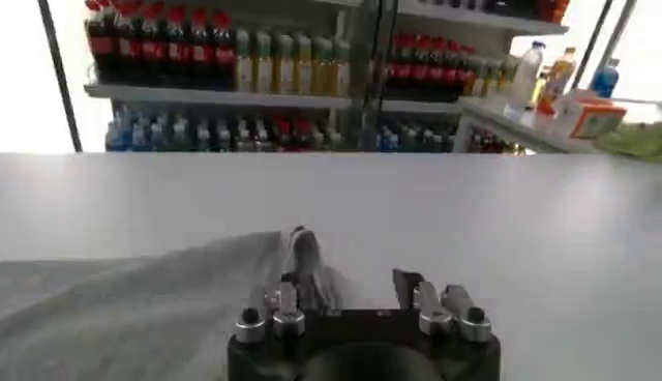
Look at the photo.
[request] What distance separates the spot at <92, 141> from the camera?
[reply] ~1.703 meters
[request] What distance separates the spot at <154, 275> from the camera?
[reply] ~0.260 meters
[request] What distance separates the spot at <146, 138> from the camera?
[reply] ~1.180 meters
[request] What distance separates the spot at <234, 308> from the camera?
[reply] ~0.249 meters
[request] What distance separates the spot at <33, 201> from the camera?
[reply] ~0.353 meters
